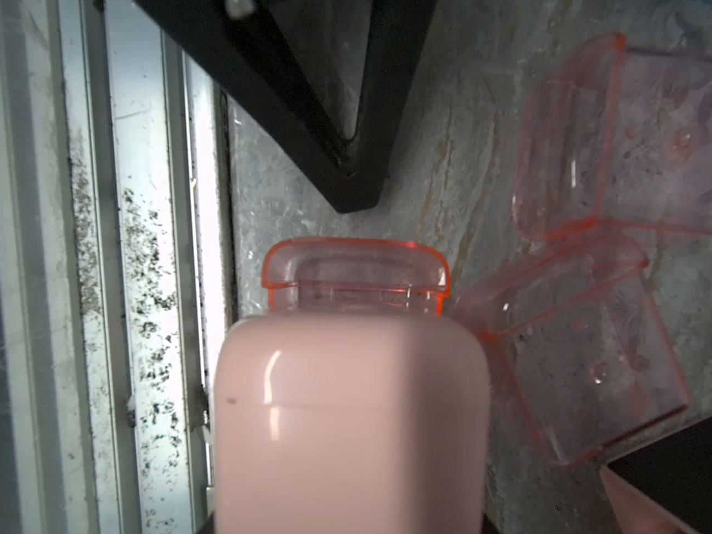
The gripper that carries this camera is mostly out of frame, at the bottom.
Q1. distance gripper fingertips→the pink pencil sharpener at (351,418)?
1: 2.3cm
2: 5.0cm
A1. 2

